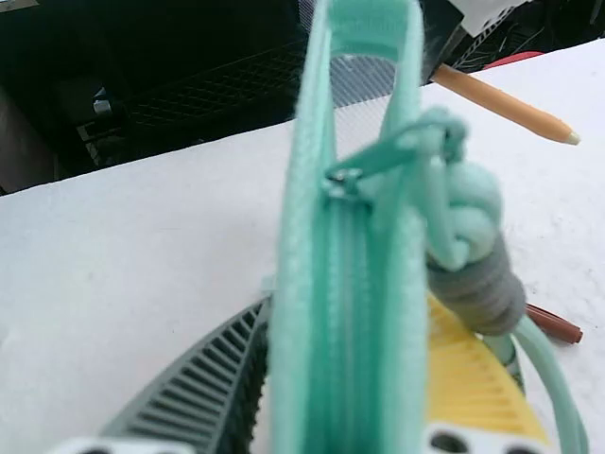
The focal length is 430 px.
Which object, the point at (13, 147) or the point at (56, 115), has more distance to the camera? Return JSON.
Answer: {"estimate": "point at (56, 115)"}
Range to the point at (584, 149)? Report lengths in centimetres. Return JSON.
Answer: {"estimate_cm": 40.9}
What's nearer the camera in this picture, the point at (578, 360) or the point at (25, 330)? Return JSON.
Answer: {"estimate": "point at (578, 360)"}
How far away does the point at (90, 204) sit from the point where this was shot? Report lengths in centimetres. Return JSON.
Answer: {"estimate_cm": 41.2}
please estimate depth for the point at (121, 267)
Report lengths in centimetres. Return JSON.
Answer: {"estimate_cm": 34.7}
